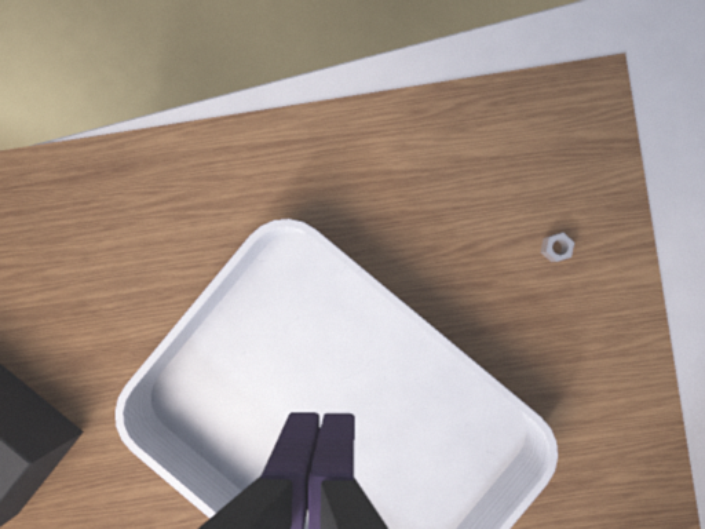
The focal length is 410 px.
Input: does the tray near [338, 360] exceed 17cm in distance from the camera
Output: yep
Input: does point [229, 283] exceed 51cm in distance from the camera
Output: nope
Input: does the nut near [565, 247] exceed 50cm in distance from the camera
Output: nope
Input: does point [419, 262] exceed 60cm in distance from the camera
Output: nope
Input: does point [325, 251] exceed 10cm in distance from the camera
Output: yep
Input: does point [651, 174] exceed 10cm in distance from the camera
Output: yep
